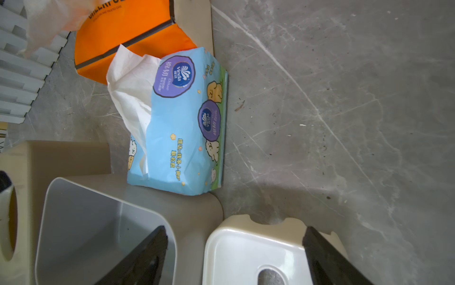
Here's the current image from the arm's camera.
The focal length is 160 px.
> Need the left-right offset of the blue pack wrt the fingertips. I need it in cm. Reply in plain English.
For the fingers to line up with the blue pack, the hand should shift 4.5 centimeters left.
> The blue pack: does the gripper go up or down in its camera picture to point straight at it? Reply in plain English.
As shown by the wrist cam, the gripper reaches the blue pack in aim by moving up.
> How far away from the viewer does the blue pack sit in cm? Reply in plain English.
The blue pack appears at a camera distance of 15.6 centimeters.
